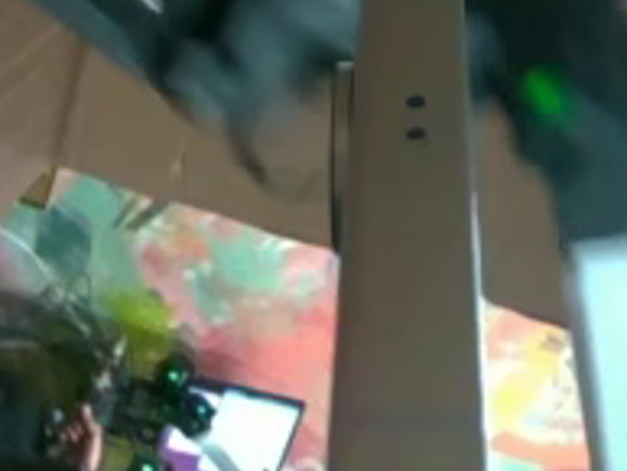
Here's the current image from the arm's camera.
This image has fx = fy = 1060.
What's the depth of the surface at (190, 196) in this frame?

I'd estimate 101.1 cm.

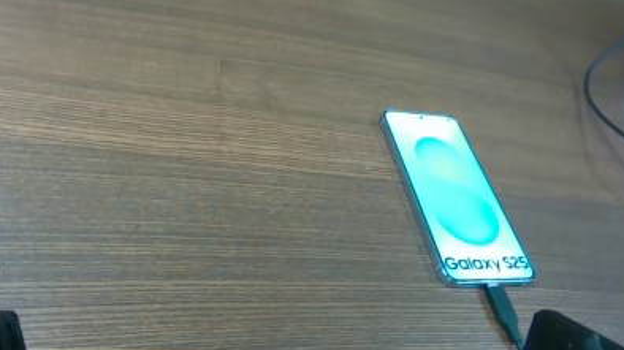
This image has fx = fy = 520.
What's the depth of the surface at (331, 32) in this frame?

I'd estimate 45.8 cm.

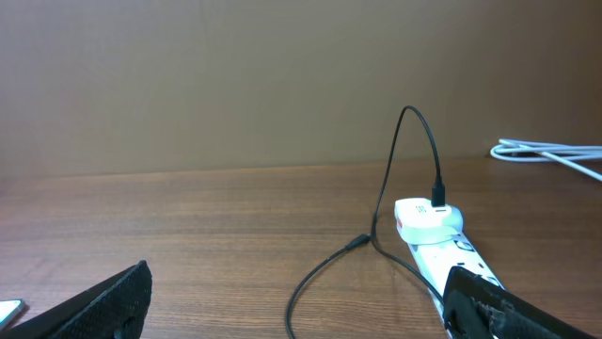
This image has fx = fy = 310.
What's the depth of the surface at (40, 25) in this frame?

I'd estimate 57.2 cm.

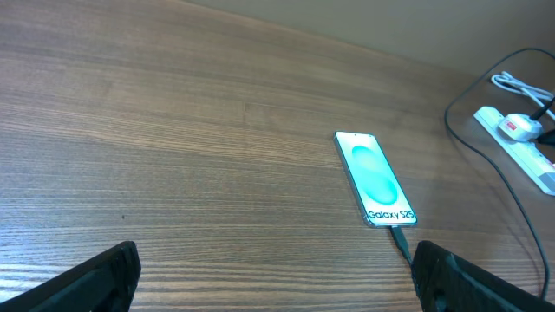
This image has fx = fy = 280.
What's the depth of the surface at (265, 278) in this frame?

I'd estimate 24.2 cm.

